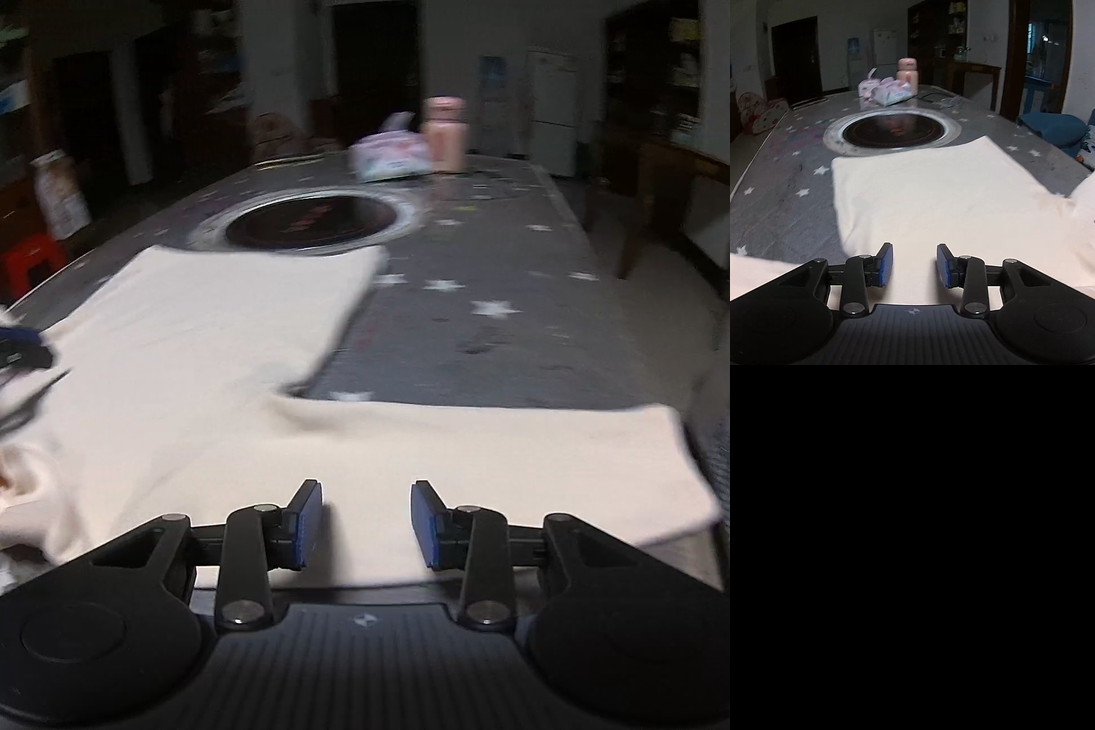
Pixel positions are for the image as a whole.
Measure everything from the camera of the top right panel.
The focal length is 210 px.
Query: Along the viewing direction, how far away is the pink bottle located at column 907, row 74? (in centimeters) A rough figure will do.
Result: 69cm
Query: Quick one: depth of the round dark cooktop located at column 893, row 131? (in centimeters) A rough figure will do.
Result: 46cm
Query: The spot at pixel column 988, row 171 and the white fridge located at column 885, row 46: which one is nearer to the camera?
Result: the spot at pixel column 988, row 171
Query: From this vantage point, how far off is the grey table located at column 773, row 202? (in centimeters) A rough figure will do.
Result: 25cm
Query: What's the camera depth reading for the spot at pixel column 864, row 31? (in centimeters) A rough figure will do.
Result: 361cm
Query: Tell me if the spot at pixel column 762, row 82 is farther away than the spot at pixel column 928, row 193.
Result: yep
